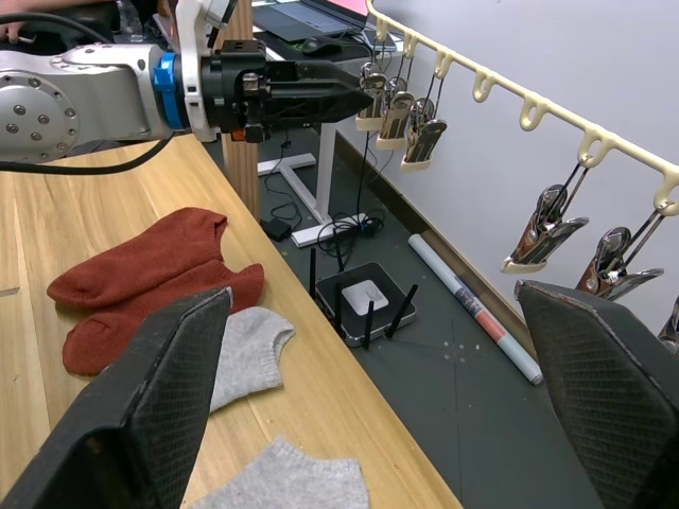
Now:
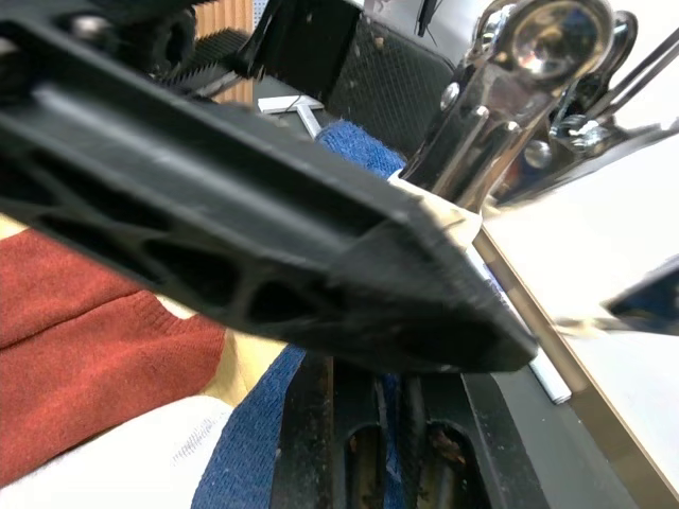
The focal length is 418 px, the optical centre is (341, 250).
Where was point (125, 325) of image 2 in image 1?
[205, 277]
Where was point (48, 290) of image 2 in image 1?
[156, 265]
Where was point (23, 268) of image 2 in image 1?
[140, 255]
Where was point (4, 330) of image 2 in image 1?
[138, 285]
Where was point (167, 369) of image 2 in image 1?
[234, 295]
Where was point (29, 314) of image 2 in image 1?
[149, 277]
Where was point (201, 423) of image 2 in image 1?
[258, 320]
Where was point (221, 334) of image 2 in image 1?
[261, 277]
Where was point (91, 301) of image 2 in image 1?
[183, 268]
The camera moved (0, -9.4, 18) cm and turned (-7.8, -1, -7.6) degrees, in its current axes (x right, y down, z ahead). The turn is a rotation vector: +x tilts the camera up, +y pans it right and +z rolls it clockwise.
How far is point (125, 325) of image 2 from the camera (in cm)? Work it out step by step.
In image 1: (205, 277)
Lens distortion: small
Without the rotation = (205, 277) rotated by (7.8, 1, 7.6) degrees = (214, 202)
Parallax in y = 202 - 325 = -123 px
Pixels from centre = 202 - 250 = -48 px
Depth = (focal length * move down - pixels from centre * move ahead) / parallax = (418 * (-9.4) - (-48) * 18) / (-123) = (-3929.2 - (-864)) / (-123) = -3065.2 / (-123) = 24.9 cm
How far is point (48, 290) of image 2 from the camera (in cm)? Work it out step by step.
In image 1: (156, 265)
Lens distortion: small
Without the rotation = (156, 265) rotated by (7.8, 1, 7.6) degrees = (167, 184)
Parallax in x = 167 - 48 = 119 px
Pixels from centre = 167 - 341 = -174 px
Depth = (focal length * move right - pixels from centre * move ahead) / parallax = (418 * 0 - (-174) * 18) / 119 = (0 - (-3132)) / 119 = 3132 / 119 = 26.3 cm
